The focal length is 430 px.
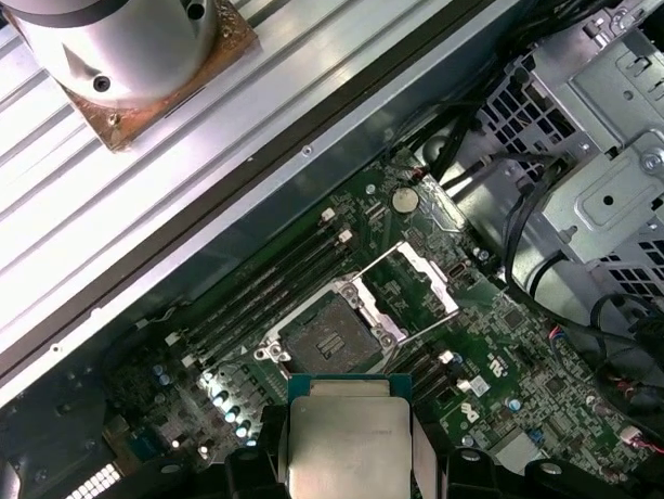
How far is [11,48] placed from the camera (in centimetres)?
36.9

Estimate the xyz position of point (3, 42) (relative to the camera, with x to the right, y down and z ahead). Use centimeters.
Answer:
(-28.8, -18.1, 37.0)

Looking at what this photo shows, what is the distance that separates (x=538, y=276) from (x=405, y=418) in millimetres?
233

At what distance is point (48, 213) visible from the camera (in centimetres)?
35.6

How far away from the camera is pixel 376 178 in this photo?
1.110 feet

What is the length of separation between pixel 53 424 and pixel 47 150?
0.242 meters

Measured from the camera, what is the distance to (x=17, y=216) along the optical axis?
0.355 m

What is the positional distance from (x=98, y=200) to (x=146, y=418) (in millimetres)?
182

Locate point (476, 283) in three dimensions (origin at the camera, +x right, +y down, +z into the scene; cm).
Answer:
(11.1, 2.6, 33.2)

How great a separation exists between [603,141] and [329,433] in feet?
0.770

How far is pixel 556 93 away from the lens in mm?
261

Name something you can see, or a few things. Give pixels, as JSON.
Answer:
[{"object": "cpu cover", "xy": [425, 274]}]

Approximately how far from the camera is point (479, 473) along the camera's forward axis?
10.4 centimetres

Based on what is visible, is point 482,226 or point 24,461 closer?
point 24,461

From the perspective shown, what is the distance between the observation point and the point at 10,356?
179mm

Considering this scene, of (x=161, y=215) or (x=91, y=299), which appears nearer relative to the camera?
(x=91, y=299)

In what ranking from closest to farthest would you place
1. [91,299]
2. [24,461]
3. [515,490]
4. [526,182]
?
[515,490]
[91,299]
[24,461]
[526,182]

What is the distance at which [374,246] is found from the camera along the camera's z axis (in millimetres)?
334
